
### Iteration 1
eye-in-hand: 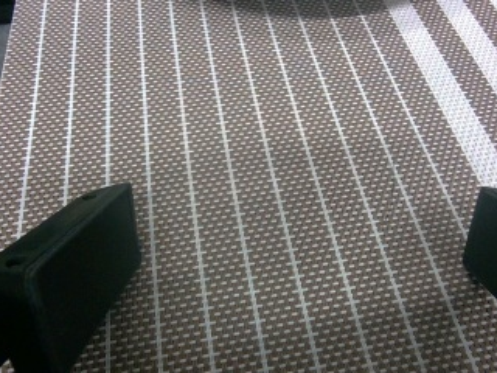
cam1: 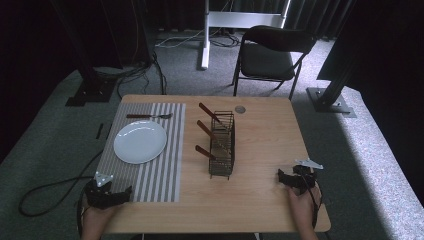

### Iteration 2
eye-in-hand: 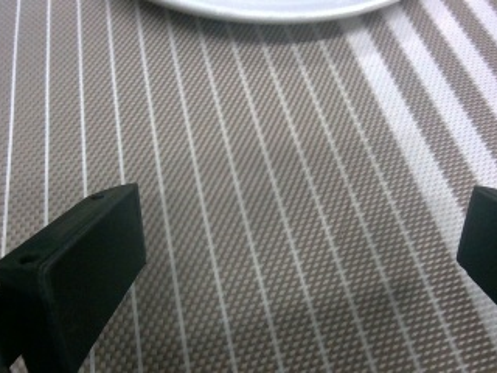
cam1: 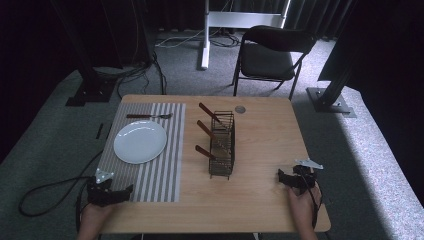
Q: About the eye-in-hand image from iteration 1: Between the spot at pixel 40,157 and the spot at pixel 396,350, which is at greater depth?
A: spot at pixel 40,157
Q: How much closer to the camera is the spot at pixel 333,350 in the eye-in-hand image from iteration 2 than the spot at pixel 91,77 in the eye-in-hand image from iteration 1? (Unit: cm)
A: 3.1
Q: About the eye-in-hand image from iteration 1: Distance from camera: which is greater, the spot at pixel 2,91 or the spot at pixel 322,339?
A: spot at pixel 2,91
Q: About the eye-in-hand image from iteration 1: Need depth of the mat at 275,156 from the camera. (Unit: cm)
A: 10.8
